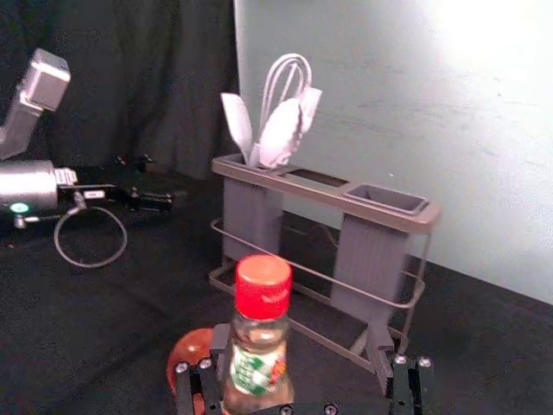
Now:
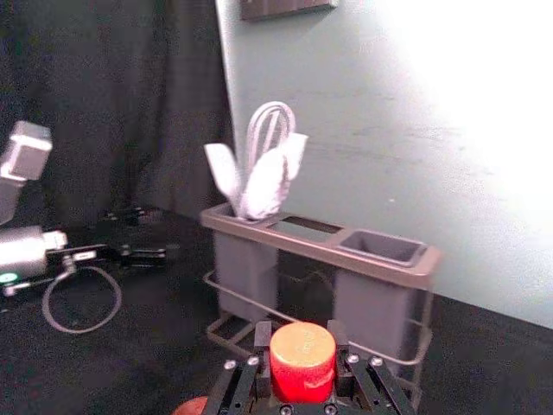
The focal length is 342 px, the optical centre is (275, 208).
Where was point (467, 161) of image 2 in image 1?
[468, 140]
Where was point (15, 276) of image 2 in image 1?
[26, 207]
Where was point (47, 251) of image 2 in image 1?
[58, 185]
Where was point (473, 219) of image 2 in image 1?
[467, 197]
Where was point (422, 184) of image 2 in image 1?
[422, 160]
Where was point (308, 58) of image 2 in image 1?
[321, 24]
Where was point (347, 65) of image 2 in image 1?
[360, 34]
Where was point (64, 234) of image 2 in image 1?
[74, 172]
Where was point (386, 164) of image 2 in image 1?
[389, 138]
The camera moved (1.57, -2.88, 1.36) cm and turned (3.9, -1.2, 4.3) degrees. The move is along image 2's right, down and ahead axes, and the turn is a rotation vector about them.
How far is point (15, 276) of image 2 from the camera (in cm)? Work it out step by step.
In image 1: (26, 207)
Lens distortion: small
Without the rotation = (26, 207) rotated by (-3.9, 1.2, -4.3) degrees = (37, 248)
Disparity in y = 248 - 276 = -28 px
Pixels from centre = 248 - 208 = 40 px
Depth = (focal length × move down - pixels from centre × move ahead) / disparity = (342 × (-2.88) - 40 × 1.36) / (-28) = (-984.96 - 54.4) / (-28) = -1039.36 / (-28) = 37.1 cm
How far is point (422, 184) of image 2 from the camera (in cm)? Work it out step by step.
In image 1: (422, 160)
Lens distortion: small
Without the rotation = (422, 160) rotated by (-3.9, 1.2, -4.3) degrees = (426, 172)
Disparity in y = 172 - 184 = -12 px
Pixels from centre = 172 - 208 = -36 px
Depth = (focal length × move down - pixels from centre × move ahead) / disparity = (342 × (-2.88) - (-36) × 1.36) / (-12) = (-984.96 - (-48.96)) / (-12) = -936 / (-12) = 78.0 cm
